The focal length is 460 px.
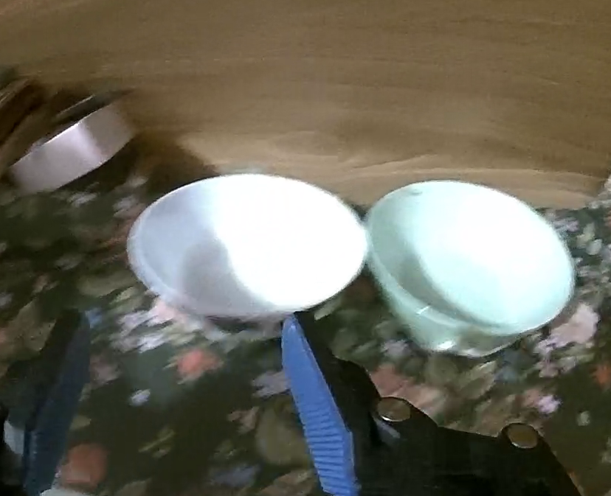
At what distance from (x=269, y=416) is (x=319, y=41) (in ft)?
0.776

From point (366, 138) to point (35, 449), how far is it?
0.314 meters

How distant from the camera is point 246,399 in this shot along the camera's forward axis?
0.250 meters

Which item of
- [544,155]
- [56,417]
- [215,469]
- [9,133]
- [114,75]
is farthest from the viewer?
[544,155]

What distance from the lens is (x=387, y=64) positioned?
294 mm

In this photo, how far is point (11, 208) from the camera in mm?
247

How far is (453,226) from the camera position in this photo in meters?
0.332

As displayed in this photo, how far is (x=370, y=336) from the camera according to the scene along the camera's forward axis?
28.6cm

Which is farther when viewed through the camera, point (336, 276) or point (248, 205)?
point (248, 205)

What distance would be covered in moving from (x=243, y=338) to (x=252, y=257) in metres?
0.070

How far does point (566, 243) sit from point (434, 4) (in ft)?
0.744

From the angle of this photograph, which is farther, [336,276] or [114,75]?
[114,75]

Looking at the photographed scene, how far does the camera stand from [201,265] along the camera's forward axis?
1.051 ft

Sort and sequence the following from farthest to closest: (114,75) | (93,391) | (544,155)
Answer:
(544,155) → (114,75) → (93,391)

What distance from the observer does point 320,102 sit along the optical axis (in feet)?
1.043

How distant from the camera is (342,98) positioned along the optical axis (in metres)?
0.315

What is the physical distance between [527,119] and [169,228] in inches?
11.13

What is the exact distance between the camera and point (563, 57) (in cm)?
27.7

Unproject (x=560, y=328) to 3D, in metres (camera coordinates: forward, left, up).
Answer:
(0.289, -0.188, -0.059)

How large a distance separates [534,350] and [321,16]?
0.261 metres

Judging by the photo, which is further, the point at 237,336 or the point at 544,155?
the point at 544,155

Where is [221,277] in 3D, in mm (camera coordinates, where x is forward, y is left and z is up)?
(317, 59, -21)

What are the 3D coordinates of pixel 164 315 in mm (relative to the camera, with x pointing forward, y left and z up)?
(284, 90, -45)
